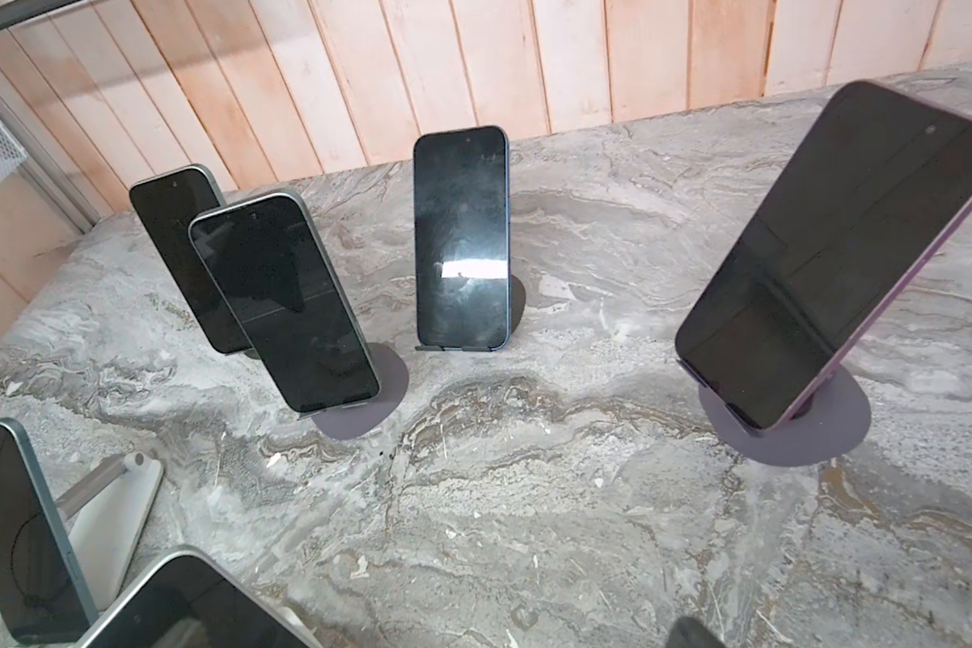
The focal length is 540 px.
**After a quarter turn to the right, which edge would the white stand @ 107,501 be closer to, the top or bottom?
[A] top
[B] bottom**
[A]

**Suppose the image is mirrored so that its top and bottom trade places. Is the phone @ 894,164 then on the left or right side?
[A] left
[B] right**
[B]

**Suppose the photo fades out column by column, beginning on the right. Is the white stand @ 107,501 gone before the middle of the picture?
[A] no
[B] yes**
[A]

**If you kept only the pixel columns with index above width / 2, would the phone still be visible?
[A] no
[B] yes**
[B]

